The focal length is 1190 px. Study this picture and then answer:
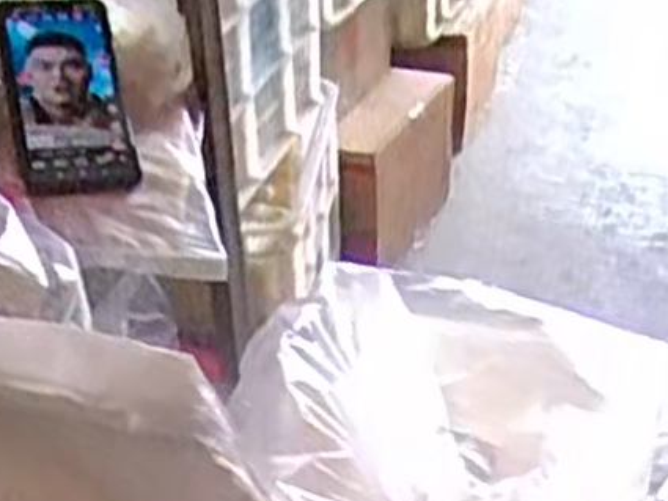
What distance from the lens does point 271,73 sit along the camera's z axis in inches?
51.55

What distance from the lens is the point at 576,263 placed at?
1830 mm

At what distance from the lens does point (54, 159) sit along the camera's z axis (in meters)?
0.756

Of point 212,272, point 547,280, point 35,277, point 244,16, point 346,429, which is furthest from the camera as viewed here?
point 547,280

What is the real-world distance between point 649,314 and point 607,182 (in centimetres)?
38.6

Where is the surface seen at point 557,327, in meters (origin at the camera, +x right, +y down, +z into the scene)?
(0.197, 0.068, 1.044)

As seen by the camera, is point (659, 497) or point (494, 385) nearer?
point (659, 497)

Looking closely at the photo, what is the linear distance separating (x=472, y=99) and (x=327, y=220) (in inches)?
25.26

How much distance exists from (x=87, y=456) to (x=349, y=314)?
52.3cm

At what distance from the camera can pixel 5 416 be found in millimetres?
525

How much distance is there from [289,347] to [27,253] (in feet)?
0.805

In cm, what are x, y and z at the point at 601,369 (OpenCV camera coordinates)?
(22.4, 10.0, 99.1)

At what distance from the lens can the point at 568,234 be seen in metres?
1.869

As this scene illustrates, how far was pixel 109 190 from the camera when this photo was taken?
2.496 ft

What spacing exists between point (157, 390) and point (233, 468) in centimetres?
4.7

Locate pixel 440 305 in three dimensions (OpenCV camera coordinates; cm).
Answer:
(10.0, 5.1, 110.7)

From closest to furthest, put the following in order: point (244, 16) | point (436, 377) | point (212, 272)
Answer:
point (212, 272) < point (436, 377) < point (244, 16)

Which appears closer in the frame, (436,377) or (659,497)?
(659,497)

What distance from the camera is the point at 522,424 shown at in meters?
0.983

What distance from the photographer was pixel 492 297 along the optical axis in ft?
3.511

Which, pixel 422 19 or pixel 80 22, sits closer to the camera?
pixel 80 22

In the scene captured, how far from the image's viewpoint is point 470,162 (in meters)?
1.989

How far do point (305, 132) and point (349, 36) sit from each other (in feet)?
0.772
